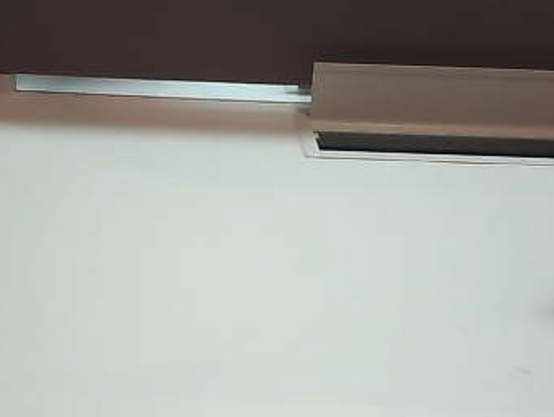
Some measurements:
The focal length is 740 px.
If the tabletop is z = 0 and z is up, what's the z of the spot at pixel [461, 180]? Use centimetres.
0.0
